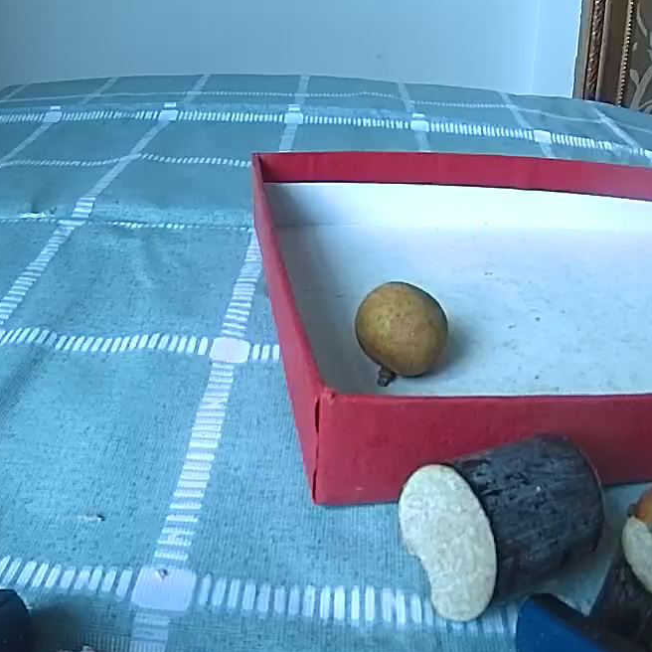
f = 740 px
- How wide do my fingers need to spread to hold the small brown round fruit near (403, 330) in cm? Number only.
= 2.6
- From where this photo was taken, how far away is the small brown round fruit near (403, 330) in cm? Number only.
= 20.8
